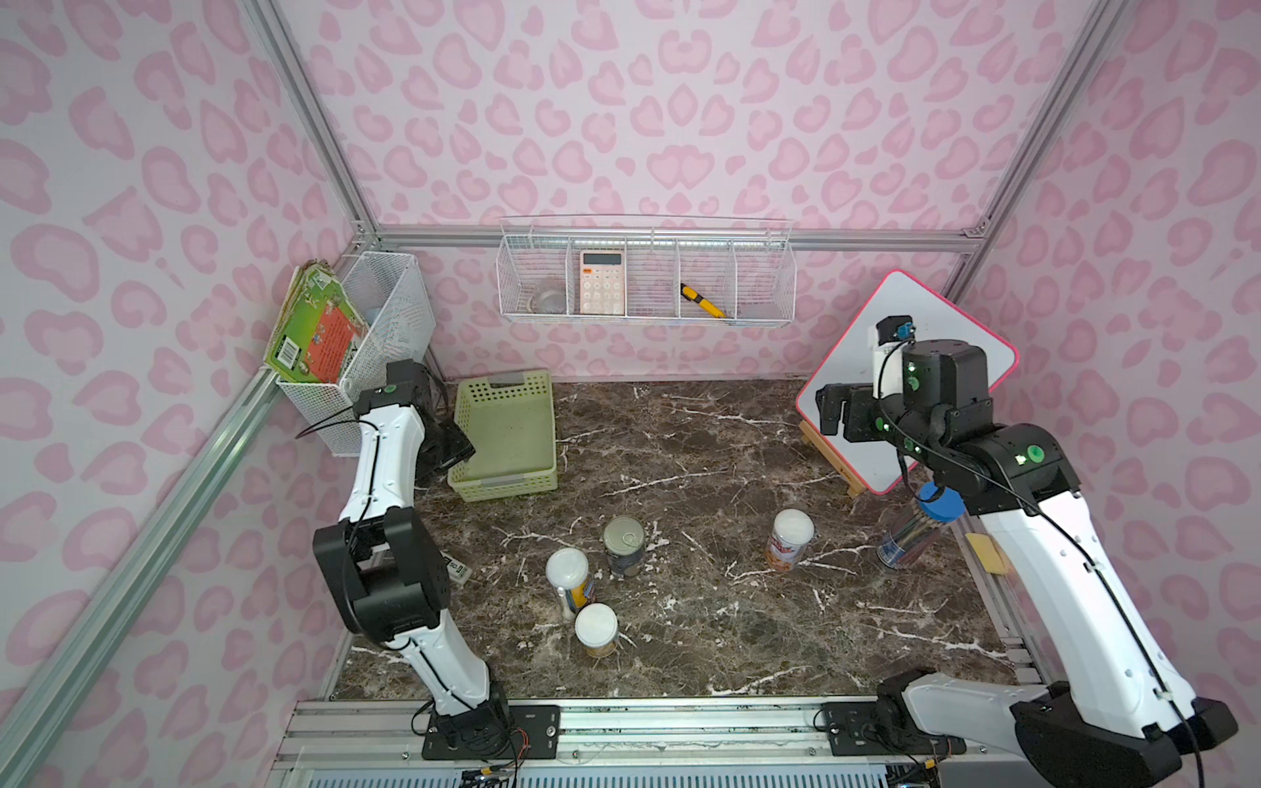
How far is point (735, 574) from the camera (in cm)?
91.1
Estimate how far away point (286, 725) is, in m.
0.76
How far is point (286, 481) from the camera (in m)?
0.77
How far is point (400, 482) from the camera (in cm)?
52.4
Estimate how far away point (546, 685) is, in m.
0.80
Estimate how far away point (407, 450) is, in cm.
57.3
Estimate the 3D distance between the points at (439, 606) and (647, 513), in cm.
52.3
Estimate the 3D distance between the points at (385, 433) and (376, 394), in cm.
8.9
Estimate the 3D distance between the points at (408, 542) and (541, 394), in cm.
72.4
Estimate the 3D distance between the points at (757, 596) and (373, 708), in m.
0.66
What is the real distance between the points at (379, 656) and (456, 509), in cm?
28.6
